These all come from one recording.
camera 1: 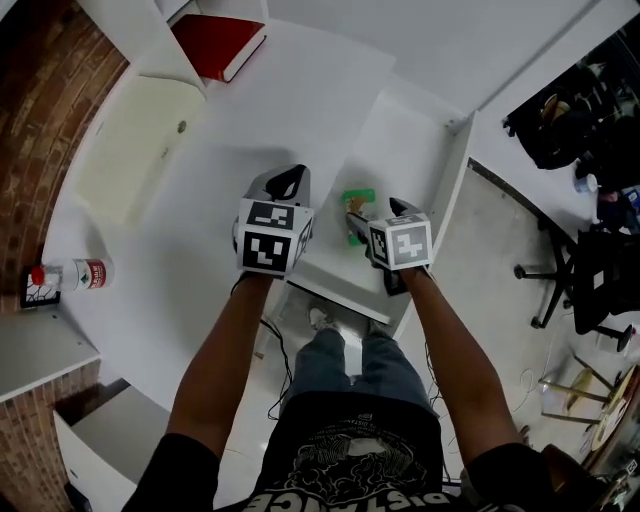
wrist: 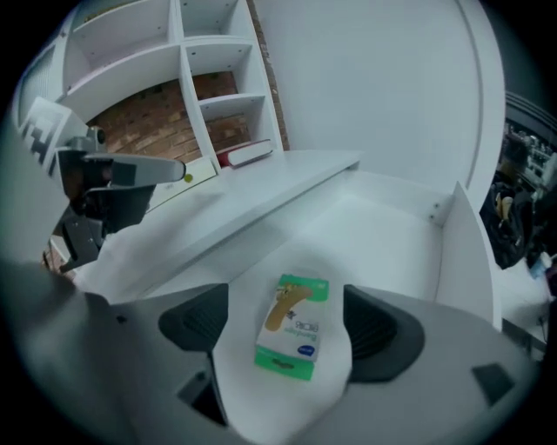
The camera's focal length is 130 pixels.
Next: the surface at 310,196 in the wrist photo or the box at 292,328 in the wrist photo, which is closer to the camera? the box at 292,328 in the wrist photo
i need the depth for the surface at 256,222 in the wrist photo 0.209 m
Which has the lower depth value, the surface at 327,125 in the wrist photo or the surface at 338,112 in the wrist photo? the surface at 338,112 in the wrist photo
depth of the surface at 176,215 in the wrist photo 0.199 m
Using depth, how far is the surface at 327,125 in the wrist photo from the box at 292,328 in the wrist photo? 0.844 m
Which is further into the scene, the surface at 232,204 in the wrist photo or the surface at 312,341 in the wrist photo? the surface at 232,204 in the wrist photo
